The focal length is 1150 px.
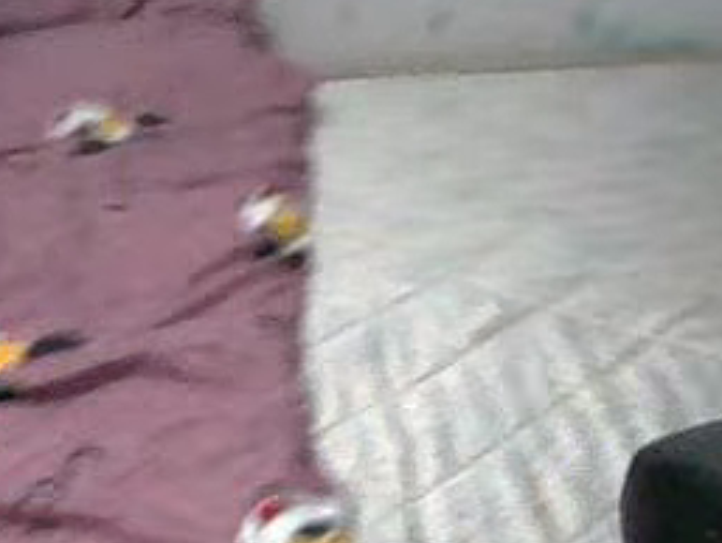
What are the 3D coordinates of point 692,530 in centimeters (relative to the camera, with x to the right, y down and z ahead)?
(2.6, 2.0, 9.3)

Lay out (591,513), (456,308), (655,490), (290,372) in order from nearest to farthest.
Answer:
(655,490) < (591,513) < (290,372) < (456,308)

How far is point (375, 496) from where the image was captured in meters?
0.718

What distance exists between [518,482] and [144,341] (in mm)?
283

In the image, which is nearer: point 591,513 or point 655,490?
point 655,490

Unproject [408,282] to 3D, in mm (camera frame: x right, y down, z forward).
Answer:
(38, 11, 984)

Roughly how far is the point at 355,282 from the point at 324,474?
0.966 feet

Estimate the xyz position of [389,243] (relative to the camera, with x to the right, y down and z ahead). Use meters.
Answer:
(0.022, -0.023, 1.057)

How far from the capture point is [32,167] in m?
1.154

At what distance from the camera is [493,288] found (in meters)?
0.977

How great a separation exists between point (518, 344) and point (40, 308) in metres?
0.374

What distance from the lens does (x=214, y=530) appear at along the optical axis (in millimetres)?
639

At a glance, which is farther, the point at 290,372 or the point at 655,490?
the point at 290,372

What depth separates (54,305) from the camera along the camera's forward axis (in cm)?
90.0

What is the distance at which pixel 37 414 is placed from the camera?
75.9 centimetres

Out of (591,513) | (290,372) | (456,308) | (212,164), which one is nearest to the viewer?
(591,513)

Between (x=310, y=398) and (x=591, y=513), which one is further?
(x=310, y=398)

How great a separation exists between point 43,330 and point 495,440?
0.351 m

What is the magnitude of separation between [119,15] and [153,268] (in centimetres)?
56.6

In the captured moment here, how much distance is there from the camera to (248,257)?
979mm

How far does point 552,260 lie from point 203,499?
46.0 centimetres

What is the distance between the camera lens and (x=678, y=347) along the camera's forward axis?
2.907 ft

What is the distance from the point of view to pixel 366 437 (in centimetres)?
77.7
